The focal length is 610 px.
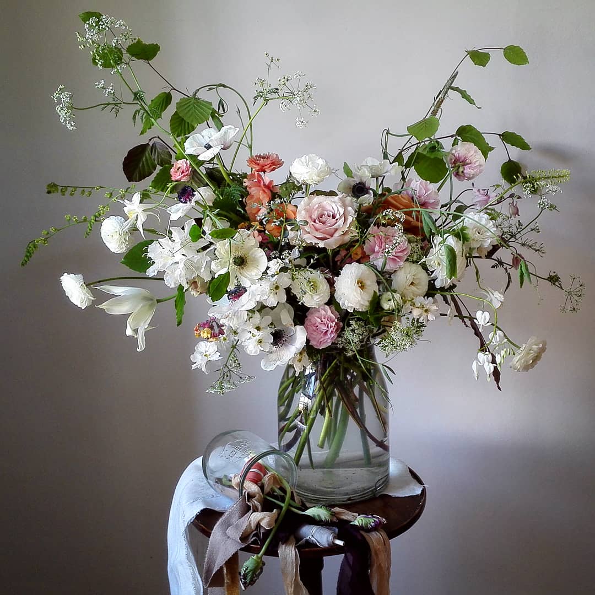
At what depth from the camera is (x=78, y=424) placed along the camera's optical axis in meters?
1.43

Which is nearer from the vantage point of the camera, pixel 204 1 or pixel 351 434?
pixel 351 434

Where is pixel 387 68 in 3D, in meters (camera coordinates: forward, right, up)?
(1.32, 0.19, 0.49)

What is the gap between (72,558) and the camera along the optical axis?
58.1 inches

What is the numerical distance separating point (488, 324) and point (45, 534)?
3.78 feet

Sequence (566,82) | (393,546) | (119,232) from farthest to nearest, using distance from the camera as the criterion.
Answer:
1. (393,546)
2. (566,82)
3. (119,232)

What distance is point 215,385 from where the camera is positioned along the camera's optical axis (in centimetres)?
101

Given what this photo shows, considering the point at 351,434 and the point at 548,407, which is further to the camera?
the point at 548,407

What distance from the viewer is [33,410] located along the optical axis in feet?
4.58

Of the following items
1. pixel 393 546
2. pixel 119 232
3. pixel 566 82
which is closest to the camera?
pixel 119 232

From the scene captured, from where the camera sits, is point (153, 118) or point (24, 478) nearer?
point (153, 118)

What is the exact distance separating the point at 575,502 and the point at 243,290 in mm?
969

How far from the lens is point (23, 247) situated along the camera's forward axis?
52.7 inches

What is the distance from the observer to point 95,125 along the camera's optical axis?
136cm

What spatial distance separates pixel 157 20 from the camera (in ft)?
4.45

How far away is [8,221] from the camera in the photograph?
4.35 feet

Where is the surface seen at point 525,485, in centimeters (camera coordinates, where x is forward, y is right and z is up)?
(138, 51, -42)

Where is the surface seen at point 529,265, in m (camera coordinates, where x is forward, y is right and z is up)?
(1.29, 0.49, 0.07)

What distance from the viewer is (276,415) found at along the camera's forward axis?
4.86 ft

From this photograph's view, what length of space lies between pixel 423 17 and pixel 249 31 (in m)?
0.38

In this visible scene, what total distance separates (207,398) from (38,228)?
1.79 ft

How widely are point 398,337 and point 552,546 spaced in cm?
83

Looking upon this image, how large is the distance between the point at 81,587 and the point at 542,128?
58.6 inches
